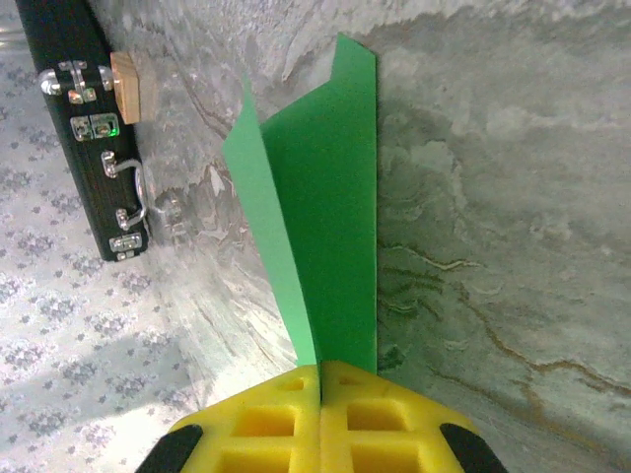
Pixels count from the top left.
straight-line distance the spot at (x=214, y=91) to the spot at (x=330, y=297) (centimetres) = 12.8
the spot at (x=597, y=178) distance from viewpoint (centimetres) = 6.2
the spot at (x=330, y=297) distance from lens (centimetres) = 11.8
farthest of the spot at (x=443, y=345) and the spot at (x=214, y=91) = spot at (x=214, y=91)
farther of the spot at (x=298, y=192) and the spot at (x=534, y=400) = spot at (x=298, y=192)
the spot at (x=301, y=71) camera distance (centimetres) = 12.2
